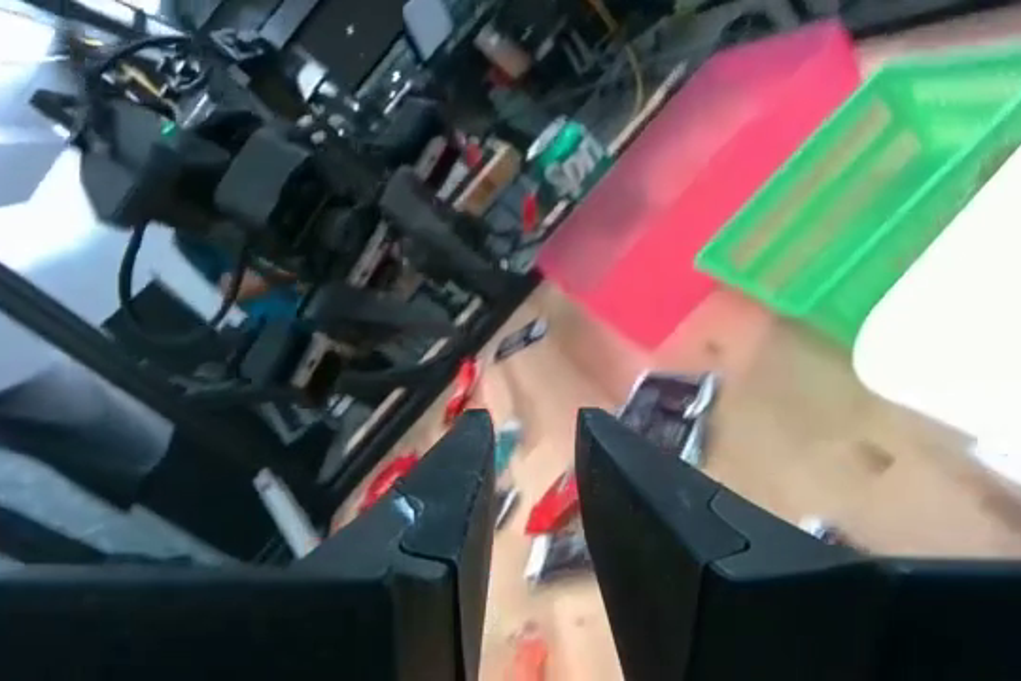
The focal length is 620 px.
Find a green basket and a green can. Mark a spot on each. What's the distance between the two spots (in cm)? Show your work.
Green basket: at (819, 244), depth: about 36.0 cm
Green can: at (566, 154), depth: about 60.1 cm
Gap in the image plane: about 17.2 cm
Depth gap = 60.1 - 36.0 = 24.1 cm
Total distance = sqrt(gap in the image plane^2 + depth gap^2) = sqrt(17.2^2 + 24.1^2) = 29.6 cm
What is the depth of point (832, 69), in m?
0.40
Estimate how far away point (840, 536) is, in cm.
24.9
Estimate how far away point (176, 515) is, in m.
3.27
